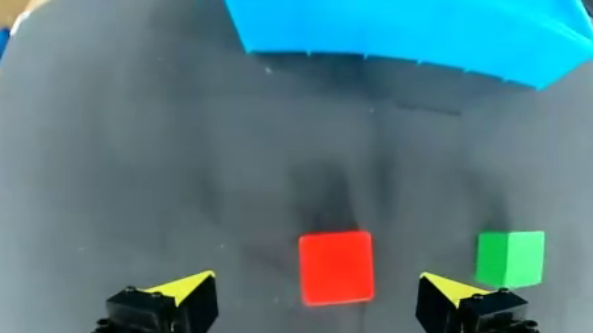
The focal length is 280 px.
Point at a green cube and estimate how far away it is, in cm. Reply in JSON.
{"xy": [510, 257], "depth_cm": 11.1}
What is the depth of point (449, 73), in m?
0.157
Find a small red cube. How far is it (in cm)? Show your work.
Pixel: (335, 259)
Endpoints: (300, 270), (372, 265)
Size in pixels = sqrt((372 - 300)^2 + (270 - 265)^2) = 72 px
Physical size: about 3.0 cm
Distance = focal length * physical size / size in pixels = 280 * 3.0 / 72 = 11.7 cm
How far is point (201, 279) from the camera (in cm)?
10.3
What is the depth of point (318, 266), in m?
0.109
